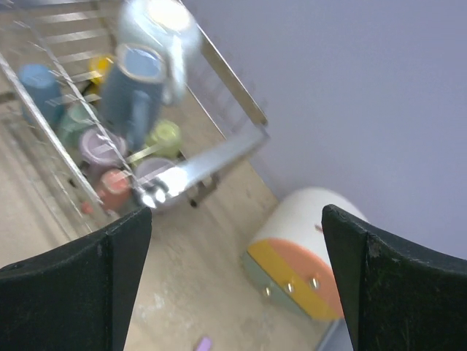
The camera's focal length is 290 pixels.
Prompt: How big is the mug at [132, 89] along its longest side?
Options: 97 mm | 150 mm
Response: 97 mm

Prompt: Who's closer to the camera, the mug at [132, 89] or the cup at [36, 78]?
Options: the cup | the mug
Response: the mug

